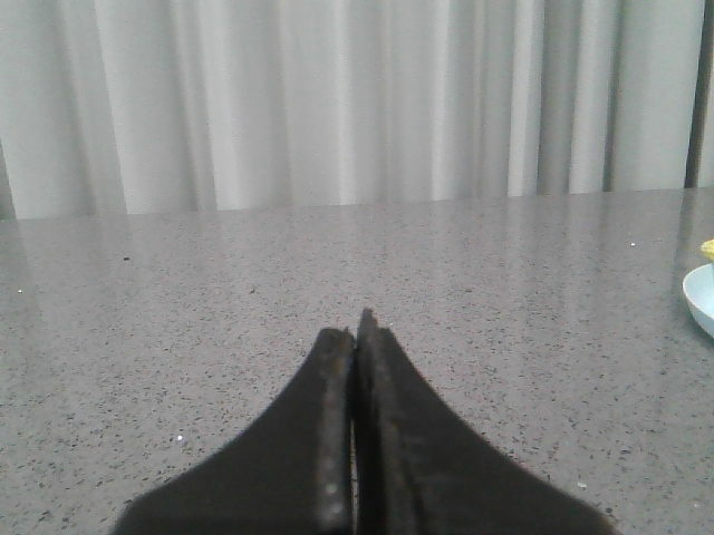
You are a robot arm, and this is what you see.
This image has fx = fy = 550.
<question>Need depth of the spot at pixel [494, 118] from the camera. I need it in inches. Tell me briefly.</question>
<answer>Roughly 29.8 inches.</answer>
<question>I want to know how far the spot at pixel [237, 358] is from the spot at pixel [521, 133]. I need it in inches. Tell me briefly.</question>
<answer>About 21.5 inches, straight-line.</answer>
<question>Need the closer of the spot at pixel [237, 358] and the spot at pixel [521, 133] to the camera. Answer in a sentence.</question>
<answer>That's the spot at pixel [237, 358].</answer>
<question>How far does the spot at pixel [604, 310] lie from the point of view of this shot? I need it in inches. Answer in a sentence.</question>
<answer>It's roughly 15.8 inches from the lens.</answer>
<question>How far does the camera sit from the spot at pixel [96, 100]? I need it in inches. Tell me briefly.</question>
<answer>Looks like 29.3 inches.</answer>
